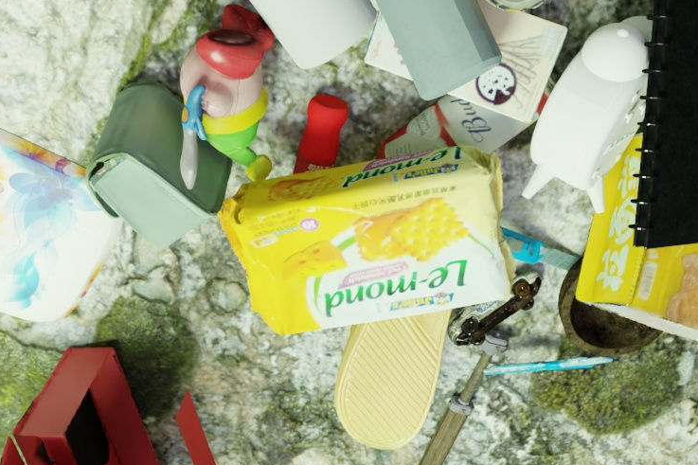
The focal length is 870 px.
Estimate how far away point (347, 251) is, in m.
0.72
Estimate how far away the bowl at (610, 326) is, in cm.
88.3
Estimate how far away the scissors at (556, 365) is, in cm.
92.9
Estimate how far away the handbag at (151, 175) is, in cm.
73.3
